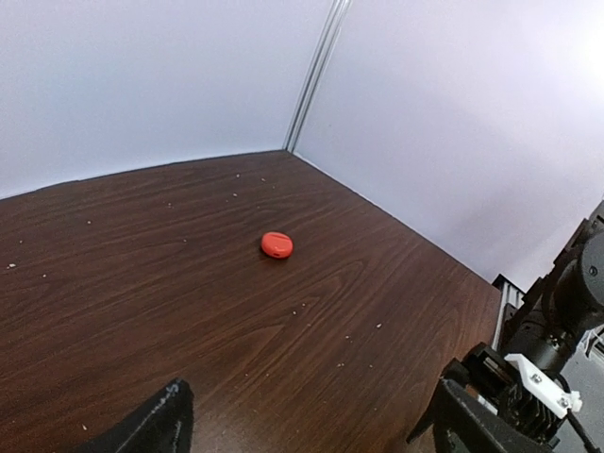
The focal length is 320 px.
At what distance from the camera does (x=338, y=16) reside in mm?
757

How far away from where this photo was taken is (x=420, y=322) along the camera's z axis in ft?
1.534

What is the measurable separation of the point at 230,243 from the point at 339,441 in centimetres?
32.0

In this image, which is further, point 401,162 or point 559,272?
point 401,162

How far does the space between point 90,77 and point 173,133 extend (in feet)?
0.755

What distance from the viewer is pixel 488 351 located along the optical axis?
20.9 centimetres

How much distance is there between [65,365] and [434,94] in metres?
0.856

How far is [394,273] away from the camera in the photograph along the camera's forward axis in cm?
56.0

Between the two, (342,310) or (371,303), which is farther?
(371,303)

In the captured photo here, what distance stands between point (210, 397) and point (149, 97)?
0.537 meters

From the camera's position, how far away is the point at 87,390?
22.0 cm

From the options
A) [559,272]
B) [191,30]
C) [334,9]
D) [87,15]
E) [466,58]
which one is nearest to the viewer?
[559,272]

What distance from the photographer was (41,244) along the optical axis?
32.4 cm

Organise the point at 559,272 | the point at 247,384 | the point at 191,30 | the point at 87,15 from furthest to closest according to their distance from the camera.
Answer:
the point at 191,30 → the point at 87,15 → the point at 247,384 → the point at 559,272

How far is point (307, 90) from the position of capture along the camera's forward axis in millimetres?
876

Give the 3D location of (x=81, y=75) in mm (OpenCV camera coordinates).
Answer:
(-382, -269, 387)

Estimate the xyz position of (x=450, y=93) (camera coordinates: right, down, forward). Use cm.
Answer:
(33.9, -34.4, 66.4)

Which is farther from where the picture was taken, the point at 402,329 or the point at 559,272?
the point at 402,329

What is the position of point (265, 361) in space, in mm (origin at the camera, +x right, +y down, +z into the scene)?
(-49, 137, 326)

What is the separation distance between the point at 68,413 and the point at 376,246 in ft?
1.840

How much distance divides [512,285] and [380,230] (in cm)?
39.4

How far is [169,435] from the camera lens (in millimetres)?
73

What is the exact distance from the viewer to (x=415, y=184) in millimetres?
782
